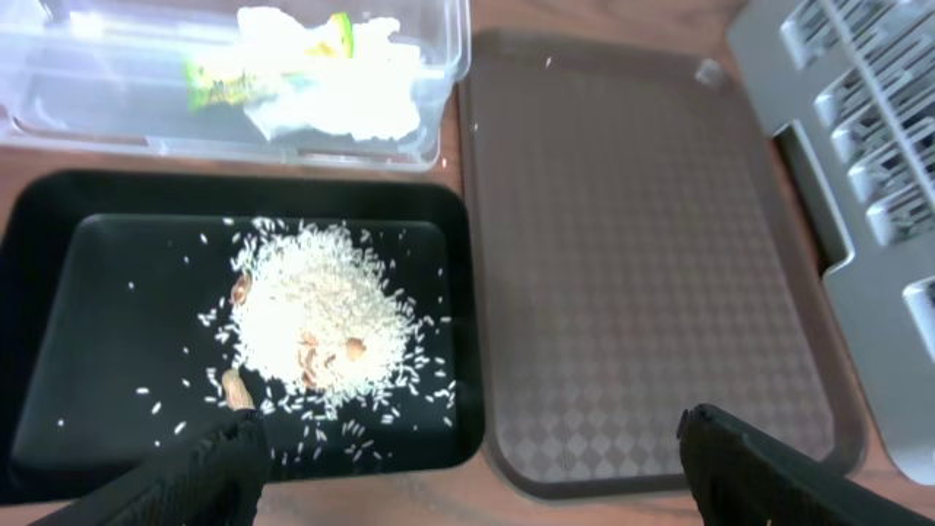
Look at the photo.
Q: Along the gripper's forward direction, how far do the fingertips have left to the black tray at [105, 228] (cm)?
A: 22.1 cm
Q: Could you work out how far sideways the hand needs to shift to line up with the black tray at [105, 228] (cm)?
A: left: 24.5 cm
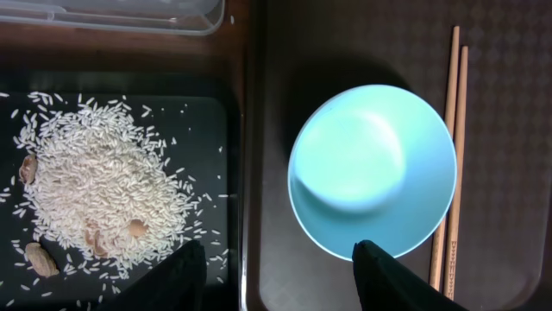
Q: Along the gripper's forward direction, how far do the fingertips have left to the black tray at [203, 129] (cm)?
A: 13.0 cm
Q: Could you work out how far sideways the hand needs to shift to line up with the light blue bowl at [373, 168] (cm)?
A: right: 7.9 cm
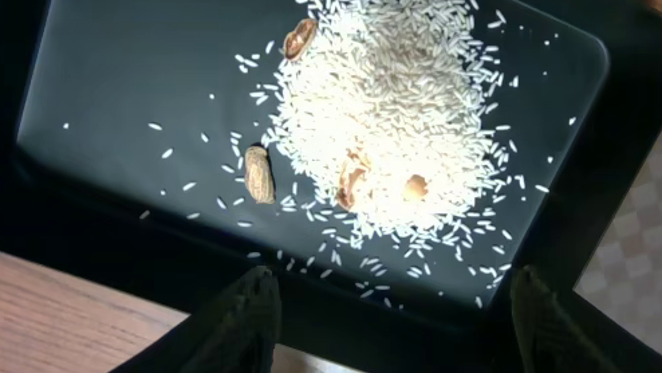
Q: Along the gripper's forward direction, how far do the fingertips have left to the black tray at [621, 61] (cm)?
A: 12.3 cm
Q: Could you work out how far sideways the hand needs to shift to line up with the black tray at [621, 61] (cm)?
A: right: 10.5 cm
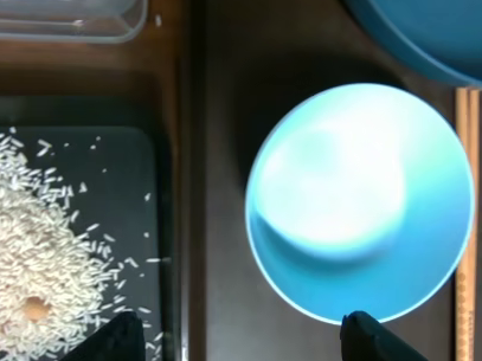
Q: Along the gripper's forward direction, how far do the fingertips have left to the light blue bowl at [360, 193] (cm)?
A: 14.0 cm
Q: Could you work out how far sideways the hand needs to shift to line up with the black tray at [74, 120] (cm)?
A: left: 9.1 cm
